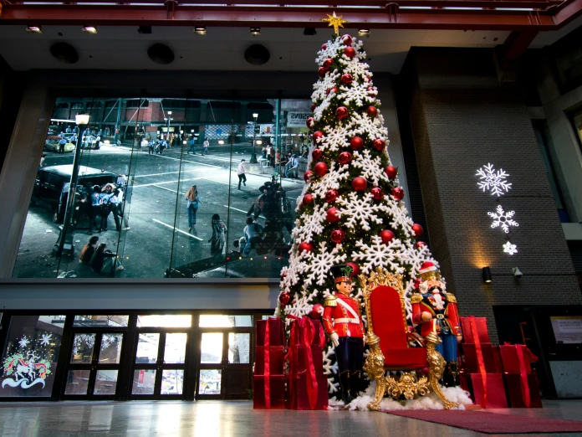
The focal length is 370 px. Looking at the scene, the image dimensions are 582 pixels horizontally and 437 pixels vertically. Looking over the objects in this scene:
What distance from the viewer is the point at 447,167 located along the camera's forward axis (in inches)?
371

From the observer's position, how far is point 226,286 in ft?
31.3

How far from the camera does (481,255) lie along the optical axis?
27.9 ft

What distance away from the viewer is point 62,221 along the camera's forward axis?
10.00 m

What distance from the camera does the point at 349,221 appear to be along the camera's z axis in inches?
178

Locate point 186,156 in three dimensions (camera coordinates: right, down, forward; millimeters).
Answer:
(-3176, -1895, 11328)

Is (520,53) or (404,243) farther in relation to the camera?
(520,53)

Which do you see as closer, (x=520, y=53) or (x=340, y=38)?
(x=340, y=38)

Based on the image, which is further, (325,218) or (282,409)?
(325,218)

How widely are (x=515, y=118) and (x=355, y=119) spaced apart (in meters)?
6.95

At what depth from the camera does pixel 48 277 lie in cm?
937

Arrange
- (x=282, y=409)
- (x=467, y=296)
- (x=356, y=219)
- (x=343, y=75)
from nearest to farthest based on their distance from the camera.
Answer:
1. (x=282, y=409)
2. (x=356, y=219)
3. (x=343, y=75)
4. (x=467, y=296)

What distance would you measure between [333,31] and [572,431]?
10469 mm

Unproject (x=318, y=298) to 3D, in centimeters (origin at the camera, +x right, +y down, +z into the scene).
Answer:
(31, 92, 431)

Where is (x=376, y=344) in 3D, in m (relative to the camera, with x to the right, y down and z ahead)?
(0.79, 1.16, 3.49)

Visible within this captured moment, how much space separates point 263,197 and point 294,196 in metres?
0.90

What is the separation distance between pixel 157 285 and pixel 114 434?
8.45 m

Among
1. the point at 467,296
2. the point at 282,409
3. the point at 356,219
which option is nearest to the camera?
the point at 282,409

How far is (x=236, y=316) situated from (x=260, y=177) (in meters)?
4.06

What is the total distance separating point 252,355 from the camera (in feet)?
30.4

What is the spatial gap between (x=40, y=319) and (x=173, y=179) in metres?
4.91

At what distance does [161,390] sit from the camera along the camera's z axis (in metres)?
8.91

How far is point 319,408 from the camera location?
344 centimetres
